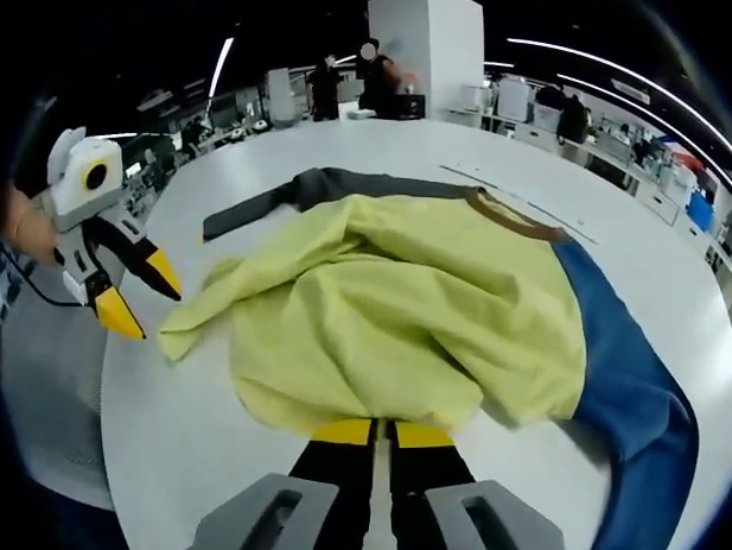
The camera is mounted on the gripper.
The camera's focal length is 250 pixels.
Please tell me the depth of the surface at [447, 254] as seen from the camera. about 17 cm
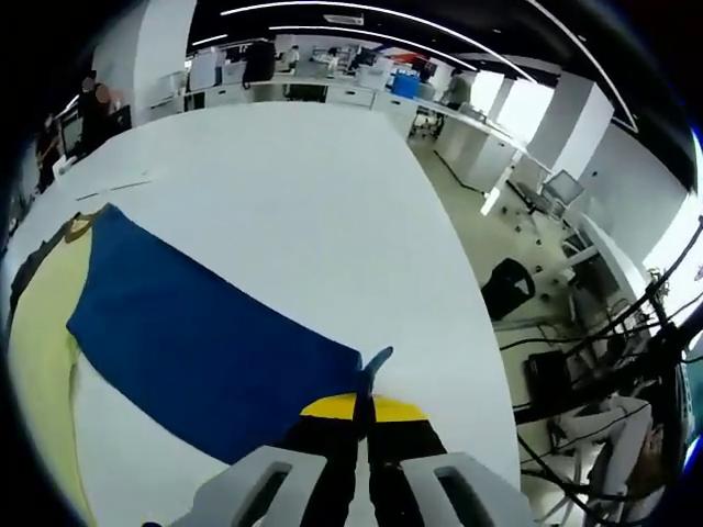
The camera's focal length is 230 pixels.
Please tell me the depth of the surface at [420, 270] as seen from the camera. about 22 cm
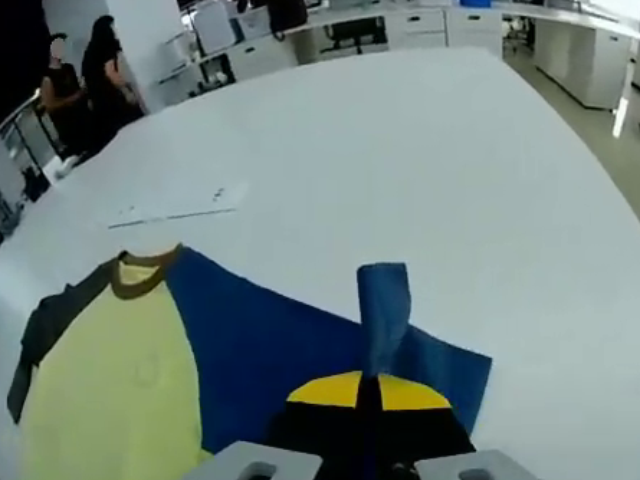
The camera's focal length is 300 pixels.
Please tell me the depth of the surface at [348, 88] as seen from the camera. about 55 cm
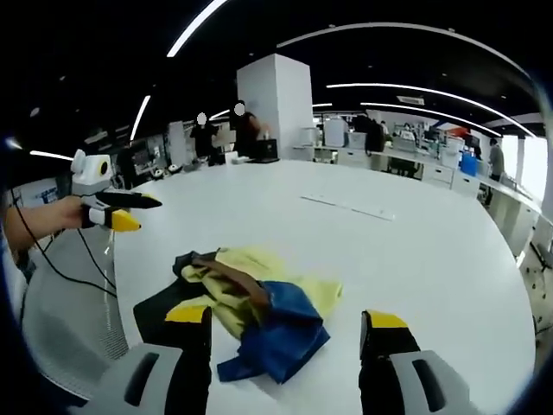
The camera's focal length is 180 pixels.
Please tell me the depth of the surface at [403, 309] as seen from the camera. about 19 cm
